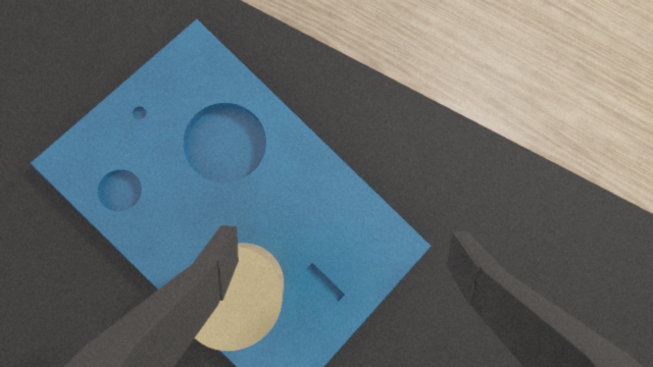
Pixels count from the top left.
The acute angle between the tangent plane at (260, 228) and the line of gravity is 90 deg.
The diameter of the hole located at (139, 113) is 0.9 centimeters.
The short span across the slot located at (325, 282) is 0.6 centimeters.
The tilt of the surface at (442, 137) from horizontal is 0 deg.
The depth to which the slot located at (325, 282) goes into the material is 0.4 centimeters.
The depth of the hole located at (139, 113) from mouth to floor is 0.4 centimeters.
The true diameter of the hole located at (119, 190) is 2.6 centimeters.
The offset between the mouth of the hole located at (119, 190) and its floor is 0.7 centimeters.
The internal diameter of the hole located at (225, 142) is 5.2 centimeters.
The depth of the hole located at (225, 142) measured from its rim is 1.0 centimeters.
